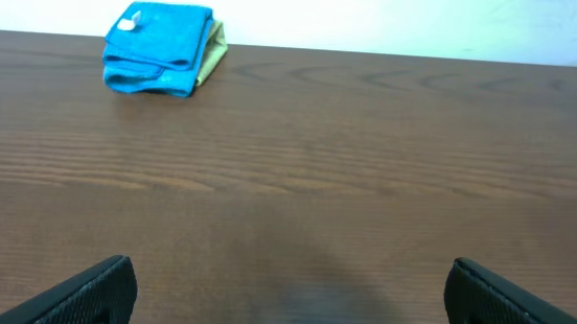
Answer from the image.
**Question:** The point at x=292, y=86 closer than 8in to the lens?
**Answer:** No

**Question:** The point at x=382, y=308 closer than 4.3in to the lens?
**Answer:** No

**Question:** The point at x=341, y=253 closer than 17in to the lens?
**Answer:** Yes

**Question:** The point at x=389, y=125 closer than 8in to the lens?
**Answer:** No

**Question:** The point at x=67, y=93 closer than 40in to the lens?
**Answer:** Yes

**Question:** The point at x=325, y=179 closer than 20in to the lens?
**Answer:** Yes

